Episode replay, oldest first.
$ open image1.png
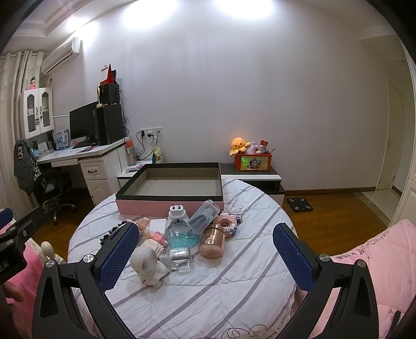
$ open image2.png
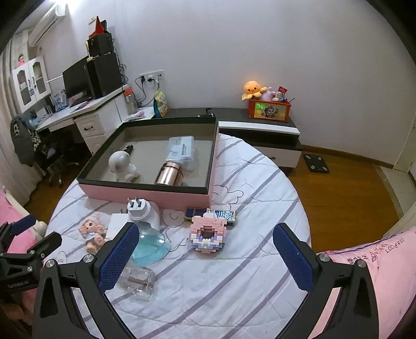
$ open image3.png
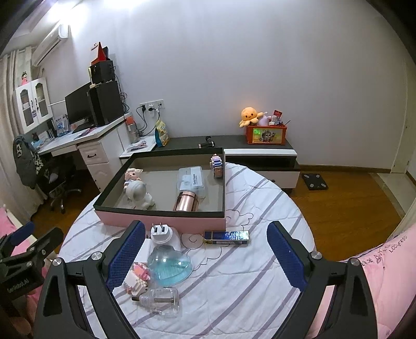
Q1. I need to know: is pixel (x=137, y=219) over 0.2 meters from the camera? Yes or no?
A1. Yes

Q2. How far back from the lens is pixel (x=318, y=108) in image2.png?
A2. Roughly 1.15 meters

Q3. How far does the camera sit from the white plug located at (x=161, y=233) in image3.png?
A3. Roughly 0.24 meters

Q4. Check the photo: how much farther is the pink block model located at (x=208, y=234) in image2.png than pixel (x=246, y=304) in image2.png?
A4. Roughly 0.06 meters

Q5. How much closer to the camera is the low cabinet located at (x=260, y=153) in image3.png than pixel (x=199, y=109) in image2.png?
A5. 0.22 meters

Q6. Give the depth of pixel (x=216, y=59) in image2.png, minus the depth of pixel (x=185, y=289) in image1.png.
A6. 0.83 meters

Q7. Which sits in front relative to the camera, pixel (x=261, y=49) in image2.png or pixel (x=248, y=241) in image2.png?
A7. Pixel (x=248, y=241) in image2.png

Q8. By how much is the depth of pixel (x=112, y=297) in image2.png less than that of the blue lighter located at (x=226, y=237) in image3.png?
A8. 0.11 meters

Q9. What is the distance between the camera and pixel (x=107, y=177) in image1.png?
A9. Roughly 1.20 meters

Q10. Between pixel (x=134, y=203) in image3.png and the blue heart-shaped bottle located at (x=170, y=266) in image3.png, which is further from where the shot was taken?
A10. Pixel (x=134, y=203) in image3.png

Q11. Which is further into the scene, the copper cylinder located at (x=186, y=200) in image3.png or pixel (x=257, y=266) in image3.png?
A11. The copper cylinder located at (x=186, y=200) in image3.png

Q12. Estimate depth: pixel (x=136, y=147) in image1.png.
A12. Roughly 1.62 meters

